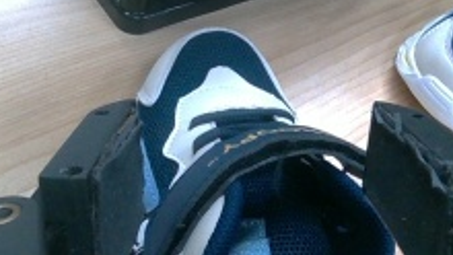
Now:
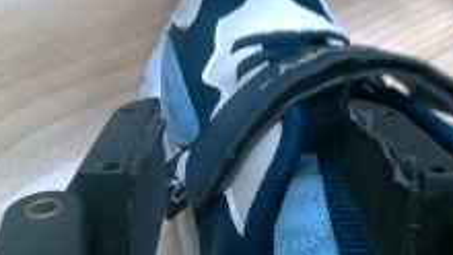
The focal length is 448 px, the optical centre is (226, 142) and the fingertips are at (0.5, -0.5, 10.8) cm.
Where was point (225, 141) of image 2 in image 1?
[178, 212]
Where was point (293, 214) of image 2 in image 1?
out of view
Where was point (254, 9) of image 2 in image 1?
[211, 88]
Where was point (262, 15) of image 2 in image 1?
[218, 94]
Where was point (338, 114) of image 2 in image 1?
[273, 188]
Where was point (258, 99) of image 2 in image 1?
[206, 174]
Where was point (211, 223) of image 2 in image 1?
out of view
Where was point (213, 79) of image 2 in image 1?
[172, 152]
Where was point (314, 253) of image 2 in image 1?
out of view
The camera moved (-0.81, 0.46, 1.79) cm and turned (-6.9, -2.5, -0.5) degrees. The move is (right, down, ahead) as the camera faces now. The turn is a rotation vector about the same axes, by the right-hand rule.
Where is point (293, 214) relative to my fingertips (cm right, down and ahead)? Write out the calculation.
Same point in image 1: out of view, so can't triangulate
Estimated depth ≈ 12.5 cm
Right of the camera = (x − centre x) × depth ÷ focal length = (293 − 226) × 12.5 ÷ 448 = 1.9 cm
Down from the camera = (y − centre y) × depth ÷ focal length = (214 − 142) × 12.5 ÷ 448 = 2.0 cm
From the fingertips = (right, down, depth) − fingertips = (1.9, 2.0, 12.5) − (0.5, -0.5, 10.8) = (1.4, 2.5, 1.7) cm
Between the fingers? no
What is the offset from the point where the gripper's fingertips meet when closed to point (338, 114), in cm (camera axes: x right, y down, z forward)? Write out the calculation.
Same point in image 1: (273, 188)
Lens distortion: small
With the camera's turn undone = (273, 188) rotated by (6.9, 2.5, 0.5) degrees = (292, 134)
Shift in x = 292 − 338 = -46 px
Pixels from centre = 292 − 226 = 66 px
Depth = (focal length × move right − pixels from centre × move ahead) ÷ shift = (448 × (-0.81) − 66 × 1.79) ÷ (-46) = (-362.88 − 118.14) ÷ (-46) = -481.02 ÷ (-46) = 10.5 cm
Right of the camera = (x − centre x) × depth ÷ focal length = (338 − 226) × 10.5 ÷ 448 = 2.6 cm
Down from the camera = (y − centre y) × depth ÷ focal length = (114 − 142) × 10.5 ÷ 448 = -0.7 cm
From the fingertips = (right, down, depth) − fingertips = (2.6, -0.7, 10.5) − (0.5, -0.5, 10.8) = (2.1, -0.2, -0.3) cm
Between the fingers? maybe
